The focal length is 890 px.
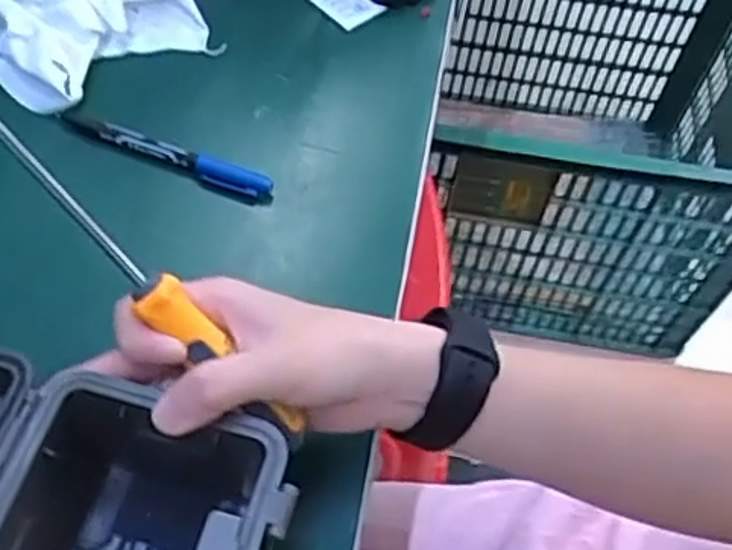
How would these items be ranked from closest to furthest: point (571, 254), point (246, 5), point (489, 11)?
point (246, 5) < point (571, 254) < point (489, 11)

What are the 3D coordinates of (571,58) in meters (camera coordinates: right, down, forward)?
(0.295, -0.312, 1.285)

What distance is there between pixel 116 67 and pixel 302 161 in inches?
5.44

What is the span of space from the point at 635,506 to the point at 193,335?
0.23 meters

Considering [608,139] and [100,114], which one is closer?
[100,114]

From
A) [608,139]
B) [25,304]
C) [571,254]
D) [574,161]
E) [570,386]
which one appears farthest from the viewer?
[608,139]

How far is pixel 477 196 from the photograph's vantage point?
3.306 ft

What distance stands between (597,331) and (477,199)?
0.32 metres

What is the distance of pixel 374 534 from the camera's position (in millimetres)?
584

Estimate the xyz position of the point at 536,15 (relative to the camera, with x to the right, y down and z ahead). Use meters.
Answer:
(0.235, -0.358, 1.228)

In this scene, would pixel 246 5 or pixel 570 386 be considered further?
pixel 246 5

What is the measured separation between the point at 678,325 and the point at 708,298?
0.234 ft

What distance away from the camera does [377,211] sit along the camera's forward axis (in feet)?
1.77

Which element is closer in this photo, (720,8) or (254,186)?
(254,186)

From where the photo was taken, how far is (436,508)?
0.57 metres

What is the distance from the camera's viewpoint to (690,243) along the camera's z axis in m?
1.03

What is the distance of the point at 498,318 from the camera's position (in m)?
1.24

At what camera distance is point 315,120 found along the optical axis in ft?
1.73

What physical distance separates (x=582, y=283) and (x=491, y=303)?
0.427ft

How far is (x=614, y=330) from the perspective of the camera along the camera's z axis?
1207mm

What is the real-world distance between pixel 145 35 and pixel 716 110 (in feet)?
2.90

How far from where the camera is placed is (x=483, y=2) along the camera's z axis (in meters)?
1.21

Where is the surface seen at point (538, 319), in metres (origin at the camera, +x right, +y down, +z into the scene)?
(0.233, 0.060, 1.224)
